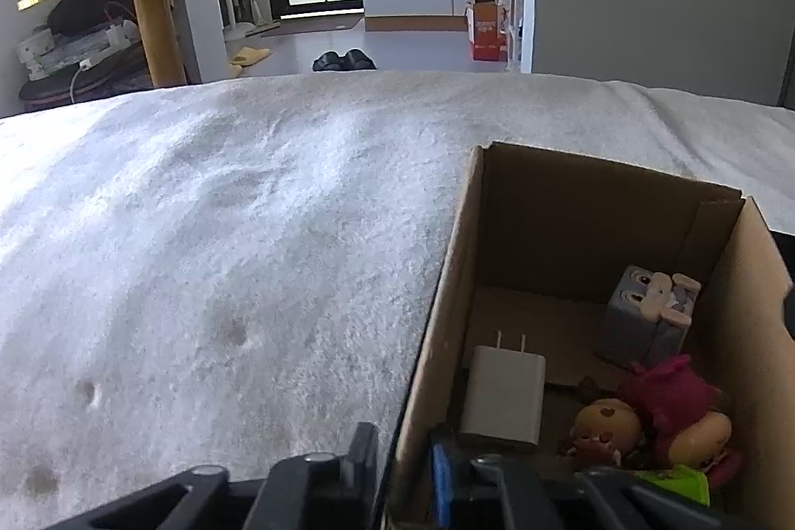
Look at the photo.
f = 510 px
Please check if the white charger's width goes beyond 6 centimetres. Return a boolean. false
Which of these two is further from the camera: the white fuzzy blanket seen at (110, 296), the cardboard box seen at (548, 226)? the white fuzzy blanket
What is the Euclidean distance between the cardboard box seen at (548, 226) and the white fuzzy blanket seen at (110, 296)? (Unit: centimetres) 28.3 centimetres
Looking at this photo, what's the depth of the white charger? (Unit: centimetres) 20.3 centimetres
